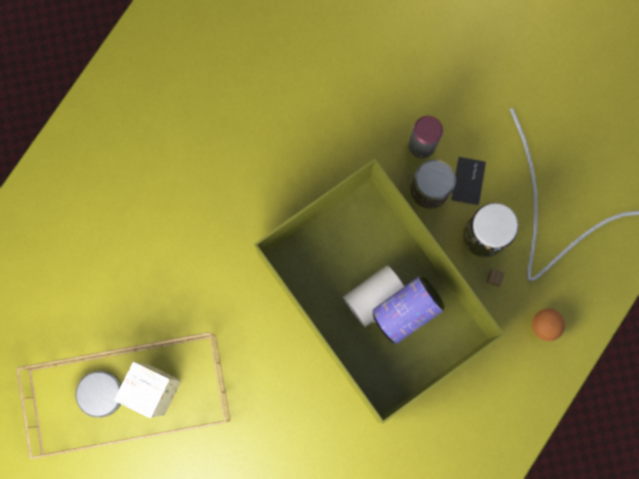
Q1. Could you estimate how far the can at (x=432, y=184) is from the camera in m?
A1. 2.09m

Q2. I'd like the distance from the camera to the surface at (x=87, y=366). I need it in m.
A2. 2.15m

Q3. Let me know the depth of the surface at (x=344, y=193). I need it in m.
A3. 2.15m

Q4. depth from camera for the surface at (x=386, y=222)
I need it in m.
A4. 2.19m

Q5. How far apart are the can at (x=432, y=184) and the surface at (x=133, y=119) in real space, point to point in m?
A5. 0.59m

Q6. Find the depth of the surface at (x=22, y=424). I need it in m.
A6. 2.14m

